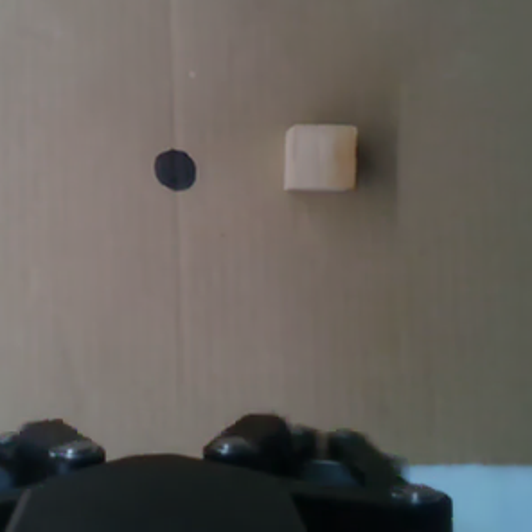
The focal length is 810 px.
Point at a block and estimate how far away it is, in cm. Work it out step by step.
Position in the image: (317, 144)
Edge pixels: (286, 158), (354, 158)
Size in the image = 354 − 286 = 68 px
Real size ≈ 3.2 cm
Distance = focal length × real size ÷ size in the image = 810 × 3.2 ÷ 68 = 38.1 cm
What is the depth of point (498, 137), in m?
0.406
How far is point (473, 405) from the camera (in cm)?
40.1
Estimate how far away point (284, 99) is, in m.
0.408
